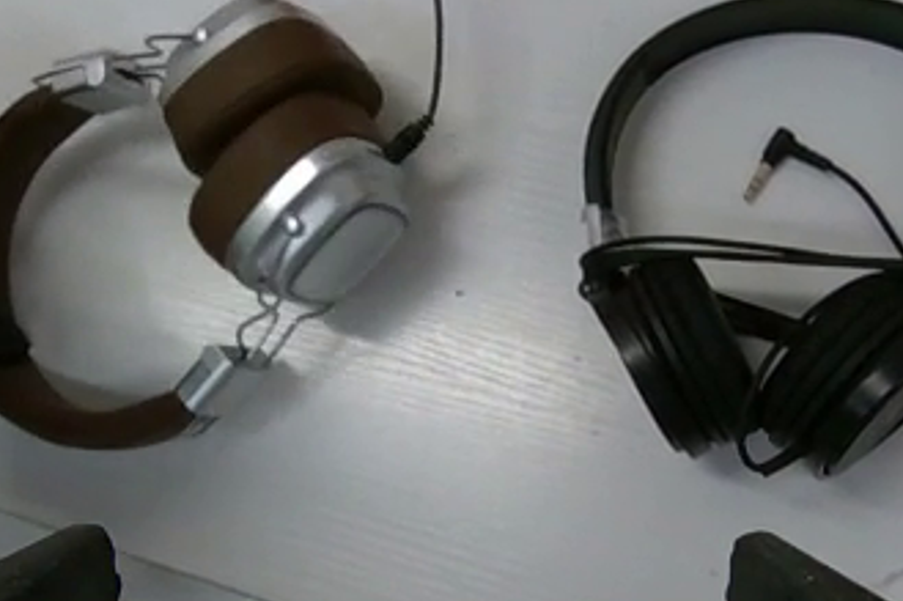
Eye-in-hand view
With respect to the gripper, is the brown headband at (x=39, y=122) located on the left or on the right? Reply in plain English.
Answer:
For alignment with the brown headband at (x=39, y=122), the direction of travel is left.
How far away does the brown headband at (x=39, y=122) sit from the point where this was shot in cm? Reply in plain English.
Answer:
By my estimate, the brown headband at (x=39, y=122) is 44.5 cm from the camera.
